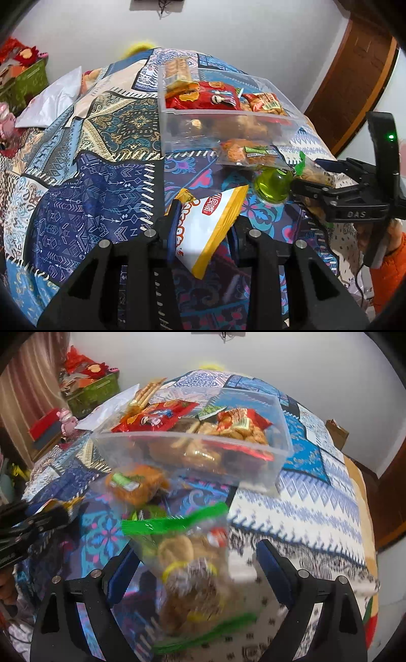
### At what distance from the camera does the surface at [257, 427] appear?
15.6 cm

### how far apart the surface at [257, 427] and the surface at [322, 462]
16.6 cm

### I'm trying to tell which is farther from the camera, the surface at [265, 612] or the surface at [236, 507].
the surface at [236, 507]

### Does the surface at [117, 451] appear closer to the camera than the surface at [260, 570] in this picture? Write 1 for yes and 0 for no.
0

